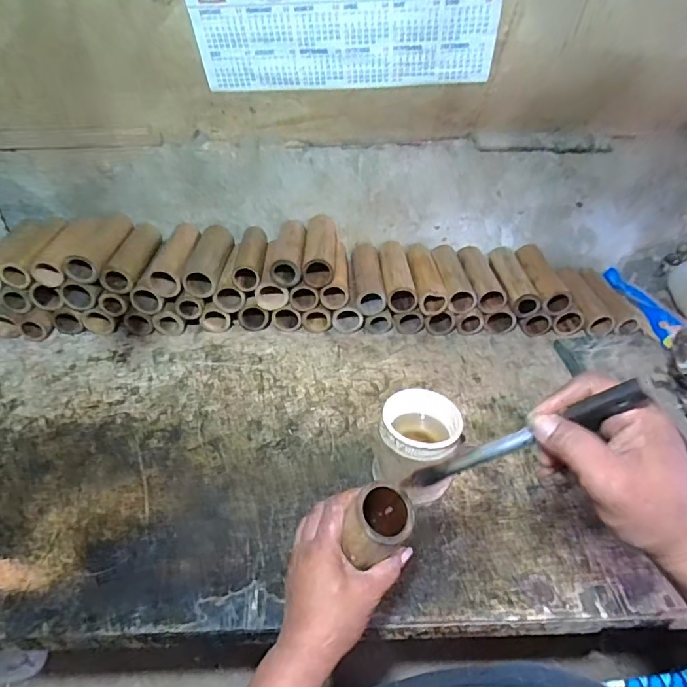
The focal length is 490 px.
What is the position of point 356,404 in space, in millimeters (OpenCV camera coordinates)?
(21, 97, 775)

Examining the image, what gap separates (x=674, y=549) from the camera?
0.28 meters

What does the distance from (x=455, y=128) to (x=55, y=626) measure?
0.96 meters

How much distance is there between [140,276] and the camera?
0.85 meters

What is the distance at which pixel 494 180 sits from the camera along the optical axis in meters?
0.93

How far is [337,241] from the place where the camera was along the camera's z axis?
0.98 metres

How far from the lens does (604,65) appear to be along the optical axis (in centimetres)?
79.2

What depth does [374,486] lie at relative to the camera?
0.44 m

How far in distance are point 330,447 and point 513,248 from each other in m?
0.59

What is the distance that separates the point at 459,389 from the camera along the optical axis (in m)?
0.80

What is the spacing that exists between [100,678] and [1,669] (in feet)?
0.57

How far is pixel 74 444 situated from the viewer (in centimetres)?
71.7

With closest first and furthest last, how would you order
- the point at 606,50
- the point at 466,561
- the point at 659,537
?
the point at 659,537, the point at 466,561, the point at 606,50

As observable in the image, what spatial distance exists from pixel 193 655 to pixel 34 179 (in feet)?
3.14

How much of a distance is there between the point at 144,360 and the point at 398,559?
589 millimetres

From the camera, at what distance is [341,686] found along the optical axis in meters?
0.93

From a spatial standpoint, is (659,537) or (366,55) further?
(366,55)

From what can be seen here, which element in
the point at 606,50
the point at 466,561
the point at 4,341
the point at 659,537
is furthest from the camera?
the point at 4,341

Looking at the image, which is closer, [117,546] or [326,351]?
[117,546]

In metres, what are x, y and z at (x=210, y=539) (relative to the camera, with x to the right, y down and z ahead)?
(-0.165, 0.243, 0.604)

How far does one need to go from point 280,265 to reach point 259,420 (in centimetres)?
27.1

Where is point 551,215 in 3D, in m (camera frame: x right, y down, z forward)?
(0.412, -0.254, 0.969)

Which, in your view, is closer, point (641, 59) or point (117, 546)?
point (117, 546)
